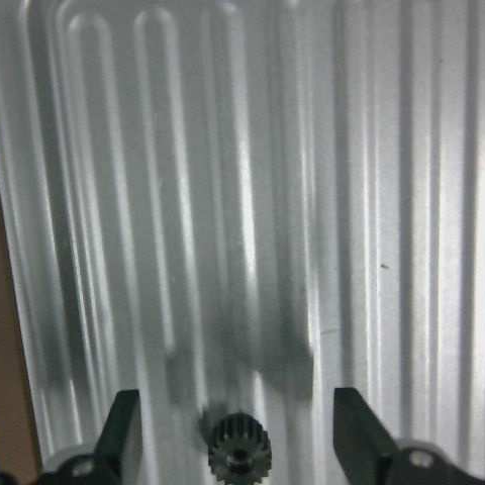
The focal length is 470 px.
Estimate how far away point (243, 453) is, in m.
0.16
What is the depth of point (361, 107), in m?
0.15
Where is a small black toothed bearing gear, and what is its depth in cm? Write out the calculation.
Location: (240, 445)
Opposite edges: (209, 448), (270, 448)
Size in the image = 270 - 209 = 61 px
Real size ≈ 2.0 cm
Depth = focal length × real size / size in the image = 470 × 2.0 / 61 = 15.4 cm
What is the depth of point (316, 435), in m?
0.17
